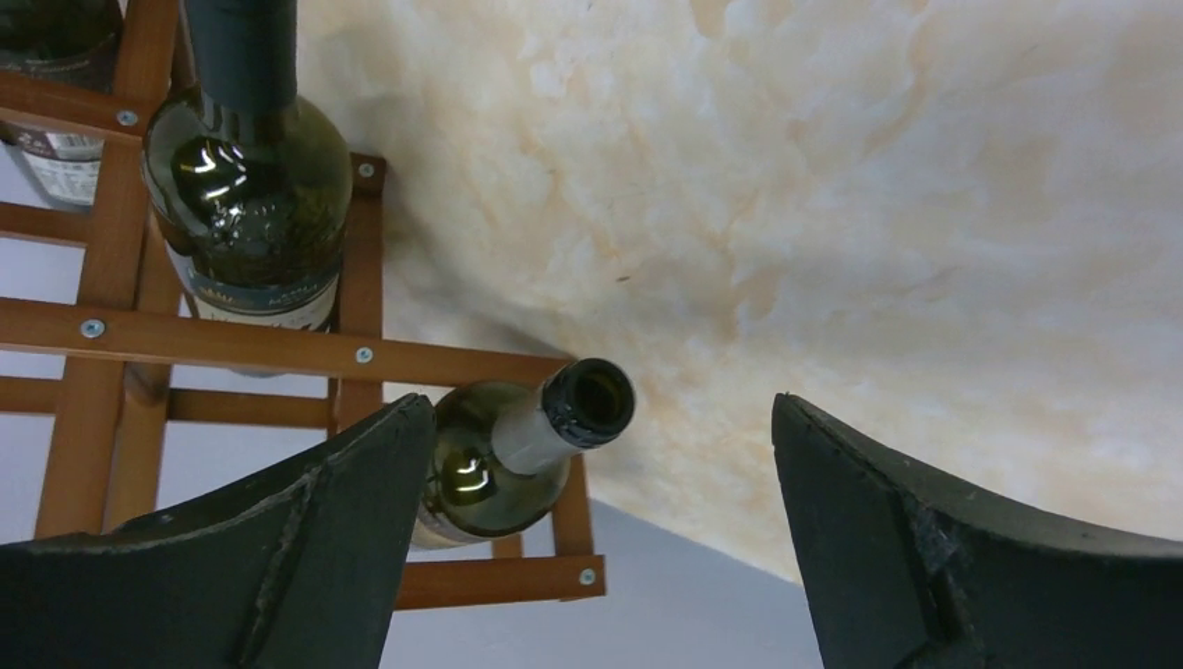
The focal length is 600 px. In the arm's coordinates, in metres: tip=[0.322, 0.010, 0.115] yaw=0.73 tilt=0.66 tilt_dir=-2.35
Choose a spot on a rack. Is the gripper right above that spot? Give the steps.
Rack: at (279, 349)
Going straight down, the gripper lands at: (787, 206)
Error right in the picture ≈ -0.166 m
Error up in the picture ≈ -0.089 m
Picture right, in the arm's axes = (cos(yaw), sin(yaw)) = (cos(0.73), sin(0.73)) = (0.745, 0.667)
Picture up, in the arm's axes = (-sin(yaw), cos(yaw)) = (-0.667, 0.745)
Move = error right * picture right + error up * picture up = -0.166 * (0.745, 0.667) + (-0.089) * (-0.667, 0.745) = (-0.064, -0.177) m
Target = tip + move = (0.322, 0.010) + (-0.064, -0.177) = (0.258, -0.167) m
Distance to move = sqrt((-0.064)^2 + (-0.177)^2) = 0.188 m
Lined up (within 0.02 m)? 0.188 >= 0.02, so no
